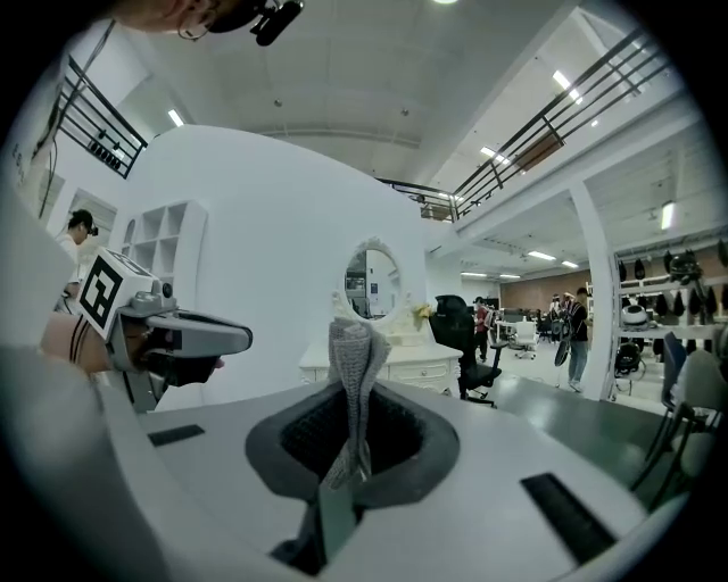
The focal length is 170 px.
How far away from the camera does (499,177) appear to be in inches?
86.48

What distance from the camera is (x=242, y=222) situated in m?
1.195

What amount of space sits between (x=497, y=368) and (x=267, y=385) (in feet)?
6.209

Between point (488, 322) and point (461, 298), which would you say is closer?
point (461, 298)

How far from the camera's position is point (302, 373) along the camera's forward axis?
2.663 feet

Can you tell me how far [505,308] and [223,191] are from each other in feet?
23.385

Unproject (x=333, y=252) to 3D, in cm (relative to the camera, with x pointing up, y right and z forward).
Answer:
(31.5, -21.9, 129.9)

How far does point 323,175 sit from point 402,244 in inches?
37.18

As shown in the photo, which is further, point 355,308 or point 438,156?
point 438,156

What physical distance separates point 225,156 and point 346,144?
153.41 inches

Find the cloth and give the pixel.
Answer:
(350, 382)

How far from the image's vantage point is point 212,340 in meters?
0.137

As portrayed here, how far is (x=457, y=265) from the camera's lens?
4316 millimetres

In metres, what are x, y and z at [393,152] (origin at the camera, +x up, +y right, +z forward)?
(3.947, 0.862, 3.988)

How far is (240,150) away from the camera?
121.6 cm

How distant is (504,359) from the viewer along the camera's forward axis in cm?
277.3

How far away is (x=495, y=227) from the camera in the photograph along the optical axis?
241.3 centimetres

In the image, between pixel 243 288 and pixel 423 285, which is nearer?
pixel 243 288
